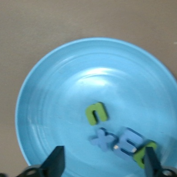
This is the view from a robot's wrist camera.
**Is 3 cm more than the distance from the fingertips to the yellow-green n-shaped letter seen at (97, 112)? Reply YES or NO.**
NO

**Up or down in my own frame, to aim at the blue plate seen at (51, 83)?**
Up

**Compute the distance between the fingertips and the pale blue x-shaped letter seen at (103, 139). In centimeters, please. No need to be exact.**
5 cm

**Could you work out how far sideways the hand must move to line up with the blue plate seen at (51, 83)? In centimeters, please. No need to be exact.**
Left 7 cm

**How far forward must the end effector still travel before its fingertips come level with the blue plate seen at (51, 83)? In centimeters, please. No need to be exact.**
5 cm

